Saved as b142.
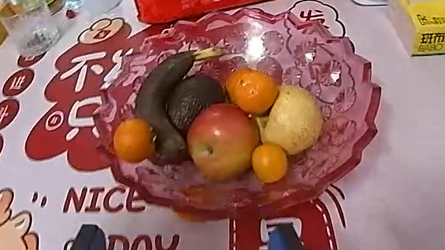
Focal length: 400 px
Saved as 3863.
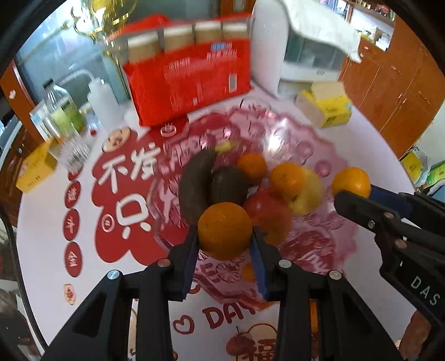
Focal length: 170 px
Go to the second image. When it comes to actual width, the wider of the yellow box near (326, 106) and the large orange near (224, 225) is the yellow box.
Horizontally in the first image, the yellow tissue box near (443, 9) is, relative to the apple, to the right.
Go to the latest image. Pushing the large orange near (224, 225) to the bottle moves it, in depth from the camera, farther
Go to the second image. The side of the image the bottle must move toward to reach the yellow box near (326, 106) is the right.
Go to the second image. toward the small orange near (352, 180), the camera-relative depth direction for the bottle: closer
